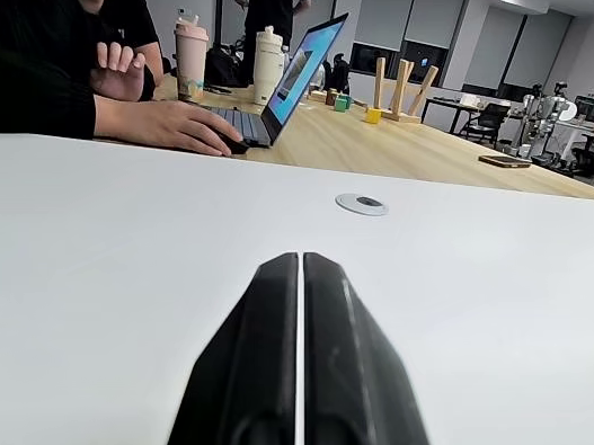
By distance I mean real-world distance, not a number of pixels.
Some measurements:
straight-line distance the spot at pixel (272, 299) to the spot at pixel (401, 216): 31.4 cm
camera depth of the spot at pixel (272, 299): 7.1 cm
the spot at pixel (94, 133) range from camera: 44.7 cm
